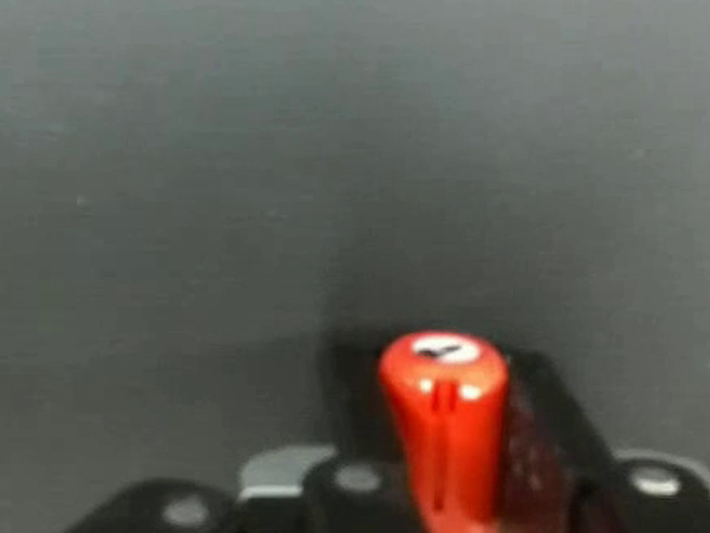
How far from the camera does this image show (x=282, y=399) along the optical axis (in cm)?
17.4

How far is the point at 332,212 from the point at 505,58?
1.21 inches

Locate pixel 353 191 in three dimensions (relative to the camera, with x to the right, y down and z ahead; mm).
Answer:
(-1, -10, 166)

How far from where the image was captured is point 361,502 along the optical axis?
124 millimetres

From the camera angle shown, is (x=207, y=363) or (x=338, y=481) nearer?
(x=338, y=481)

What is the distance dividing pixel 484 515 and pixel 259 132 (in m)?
0.060

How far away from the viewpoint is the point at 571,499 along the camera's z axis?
13.8cm

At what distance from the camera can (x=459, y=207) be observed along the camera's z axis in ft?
0.551

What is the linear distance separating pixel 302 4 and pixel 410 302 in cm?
4.4

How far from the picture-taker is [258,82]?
6.31 inches

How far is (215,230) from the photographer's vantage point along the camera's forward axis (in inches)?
6.52

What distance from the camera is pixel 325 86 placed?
0.161m

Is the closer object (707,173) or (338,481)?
(338,481)

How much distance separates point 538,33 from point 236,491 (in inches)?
3.05

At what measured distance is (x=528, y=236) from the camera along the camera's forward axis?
17.0 cm

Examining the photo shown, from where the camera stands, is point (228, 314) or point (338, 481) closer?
point (338, 481)

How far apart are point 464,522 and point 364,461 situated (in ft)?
0.121

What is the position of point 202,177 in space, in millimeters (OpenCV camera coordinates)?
(-21, -12, 163)

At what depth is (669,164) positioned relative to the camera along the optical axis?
0.169 m

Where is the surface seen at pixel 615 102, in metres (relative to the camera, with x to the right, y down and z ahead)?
(0.034, -0.022, 0.166)

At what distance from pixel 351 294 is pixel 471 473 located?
0.030 m
